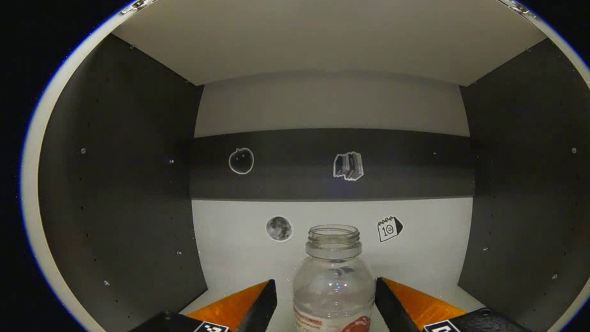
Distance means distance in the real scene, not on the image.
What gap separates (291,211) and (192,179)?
0.165 metres

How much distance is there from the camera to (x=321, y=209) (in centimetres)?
26.3

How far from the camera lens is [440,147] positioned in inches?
9.90

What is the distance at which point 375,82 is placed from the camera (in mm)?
275

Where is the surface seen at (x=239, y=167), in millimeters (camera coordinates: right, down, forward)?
(-79, 1, 283)

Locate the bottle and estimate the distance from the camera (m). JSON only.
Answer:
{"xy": [333, 301], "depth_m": 0.103}

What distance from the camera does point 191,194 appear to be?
291 mm

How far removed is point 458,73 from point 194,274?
0.574 m

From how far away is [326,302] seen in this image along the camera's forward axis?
104 mm

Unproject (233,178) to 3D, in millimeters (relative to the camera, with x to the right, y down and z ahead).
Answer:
(-88, 18, 282)

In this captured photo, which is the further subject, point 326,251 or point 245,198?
point 245,198

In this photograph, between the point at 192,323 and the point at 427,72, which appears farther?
the point at 427,72

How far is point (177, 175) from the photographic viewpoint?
274mm

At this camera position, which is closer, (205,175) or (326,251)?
(326,251)

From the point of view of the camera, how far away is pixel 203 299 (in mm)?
251

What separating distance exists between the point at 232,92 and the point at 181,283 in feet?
1.122

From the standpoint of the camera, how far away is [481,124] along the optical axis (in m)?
0.215
